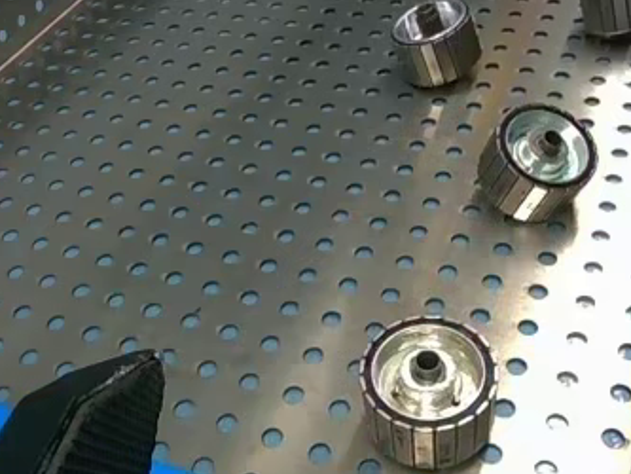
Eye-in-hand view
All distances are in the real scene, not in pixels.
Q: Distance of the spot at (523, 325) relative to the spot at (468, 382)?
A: It comes to 1.7 inches.
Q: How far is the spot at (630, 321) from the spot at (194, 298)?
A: Around 5.6 inches.
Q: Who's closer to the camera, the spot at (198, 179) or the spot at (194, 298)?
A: The spot at (194, 298), it seems.
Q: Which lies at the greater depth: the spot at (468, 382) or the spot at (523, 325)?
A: I think the spot at (523, 325).
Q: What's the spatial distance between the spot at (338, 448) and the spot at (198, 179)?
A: That's roughly 5.5 inches.
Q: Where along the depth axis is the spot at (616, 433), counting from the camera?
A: Around 8.0 inches.
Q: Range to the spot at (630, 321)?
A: Approximately 8.9 inches.
